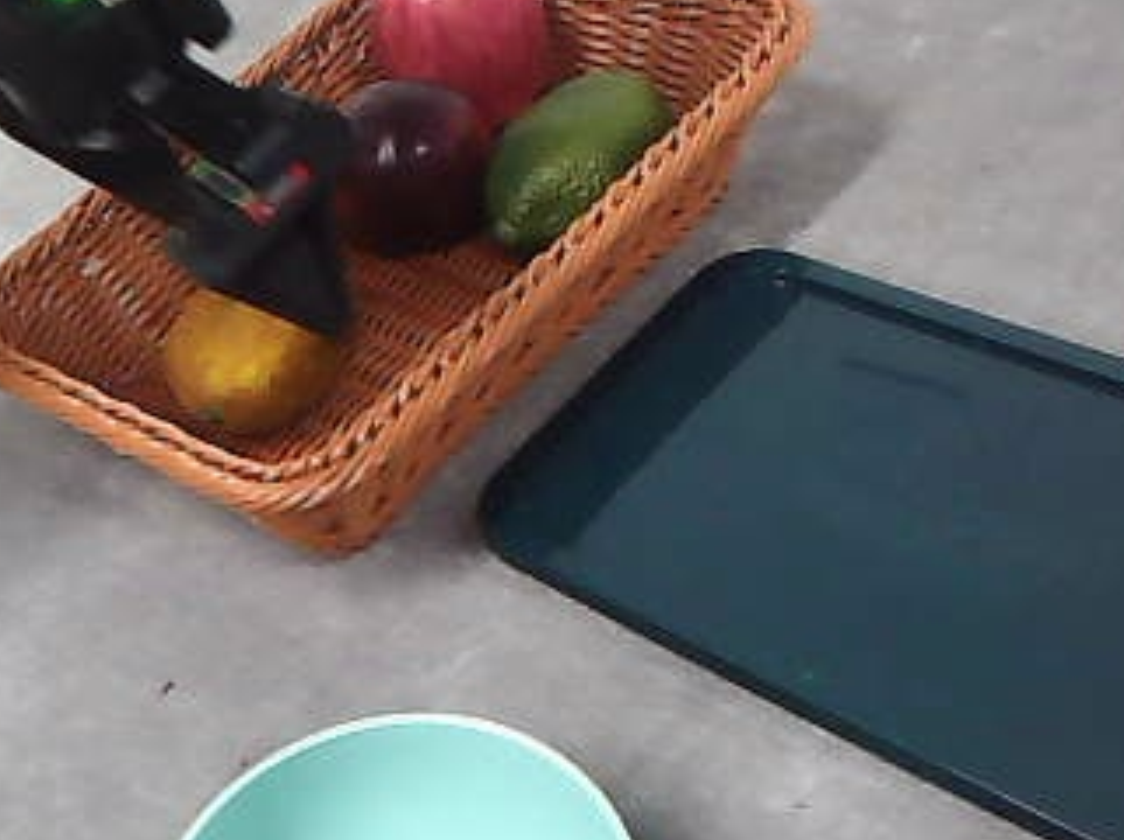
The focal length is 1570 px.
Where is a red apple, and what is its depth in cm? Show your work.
Pixel: (456, 15)
Edges: (391, 73), (540, 4)
Apparent span = √((540 − 391)² + (73 − 4)²) = 164 px
Real span ≈ 6.1 cm
Distance from the camera = focal length × real span / apparent span = 1570 × 6.1 / 164 = 58.4 cm
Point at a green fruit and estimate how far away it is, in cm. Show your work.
Pixel: (583, 138)
Edges: (492, 223), (638, 77)
Apparent span = √((638 − 492)² + (223 − 77)²) = 206 px
Real span ≈ 7.3 cm
Distance from the camera = focal length × real span / apparent span = 1570 × 7.3 / 206 = 55.6 cm
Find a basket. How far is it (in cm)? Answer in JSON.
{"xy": [68, 323], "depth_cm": 58.8}
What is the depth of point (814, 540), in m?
0.47
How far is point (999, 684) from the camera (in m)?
0.43
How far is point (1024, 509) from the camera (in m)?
0.47
